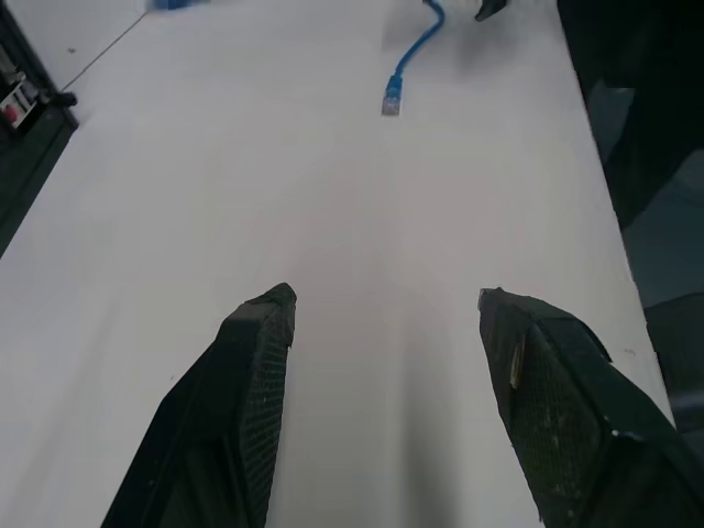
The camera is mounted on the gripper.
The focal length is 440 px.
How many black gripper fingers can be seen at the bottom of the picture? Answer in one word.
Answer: Two
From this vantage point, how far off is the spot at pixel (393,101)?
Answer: Around 0.28m.
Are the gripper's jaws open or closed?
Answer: The gripper's jaws are open, with a wide gap between them.
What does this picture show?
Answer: A black two-fingered gripper is held over a mostly bare white table, with the end of a blue cable lying near the far side.
